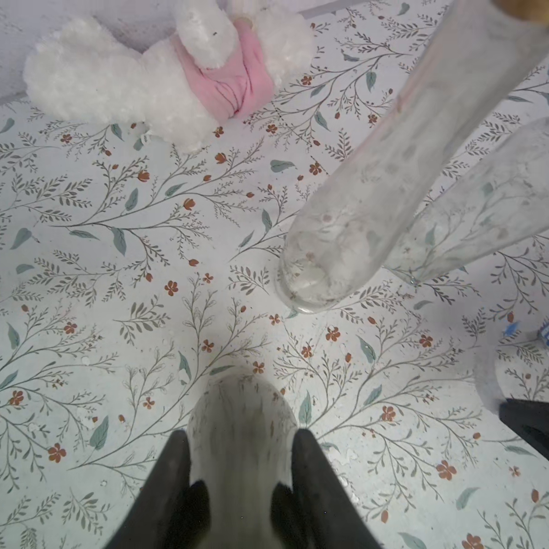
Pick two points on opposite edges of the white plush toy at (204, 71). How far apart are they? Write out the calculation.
True span ~ 30.6 cm
Edge pixels: (34, 104), (315, 50)
Apparent span = sqrt((315 - 34)**2 + (104 - 50)**2) = 286 px
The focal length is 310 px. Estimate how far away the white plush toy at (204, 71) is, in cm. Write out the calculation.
Distance = focal length * true span / apparent span = 310 * 30.6 / 286 = 33.2 cm
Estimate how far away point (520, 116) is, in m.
0.405
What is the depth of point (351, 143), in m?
0.405
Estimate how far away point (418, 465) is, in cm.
31.5
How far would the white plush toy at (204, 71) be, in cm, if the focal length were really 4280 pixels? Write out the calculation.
Distance = focal length * true span / apparent span = 4280 * 30.6 / 286 = 457.9 cm
